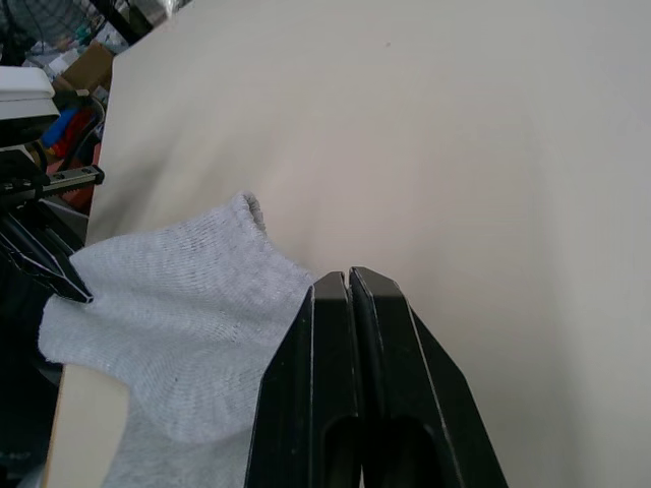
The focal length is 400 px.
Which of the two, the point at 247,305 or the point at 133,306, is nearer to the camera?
the point at 247,305

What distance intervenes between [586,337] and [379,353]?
0.096 meters

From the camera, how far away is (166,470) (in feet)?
0.447

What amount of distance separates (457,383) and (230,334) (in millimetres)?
88

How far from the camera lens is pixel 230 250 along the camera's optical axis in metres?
0.125

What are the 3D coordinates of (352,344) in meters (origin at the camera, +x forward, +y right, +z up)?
(0.067, 0.004, -0.017)

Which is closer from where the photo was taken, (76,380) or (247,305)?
(247,305)

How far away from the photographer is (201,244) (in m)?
0.132

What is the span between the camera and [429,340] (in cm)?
6.8

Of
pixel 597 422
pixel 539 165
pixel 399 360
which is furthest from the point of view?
pixel 539 165

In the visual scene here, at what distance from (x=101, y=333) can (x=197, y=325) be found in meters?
0.077

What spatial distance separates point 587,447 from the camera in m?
0.110

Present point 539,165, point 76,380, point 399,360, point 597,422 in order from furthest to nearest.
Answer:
point 76,380 > point 539,165 > point 597,422 > point 399,360

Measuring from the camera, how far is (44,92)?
8.27 inches

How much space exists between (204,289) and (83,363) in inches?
4.16

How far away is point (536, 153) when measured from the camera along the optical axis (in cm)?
17.1

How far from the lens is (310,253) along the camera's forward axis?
19.6 cm

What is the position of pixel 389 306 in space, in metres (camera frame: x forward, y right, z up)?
(0.073, 0.012, -0.012)

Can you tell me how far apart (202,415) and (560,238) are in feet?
0.455

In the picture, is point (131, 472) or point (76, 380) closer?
point (131, 472)

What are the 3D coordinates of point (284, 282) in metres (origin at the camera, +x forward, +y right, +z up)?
(0.115, -0.012, -0.011)

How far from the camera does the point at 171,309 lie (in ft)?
0.535

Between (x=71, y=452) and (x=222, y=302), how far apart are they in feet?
0.503
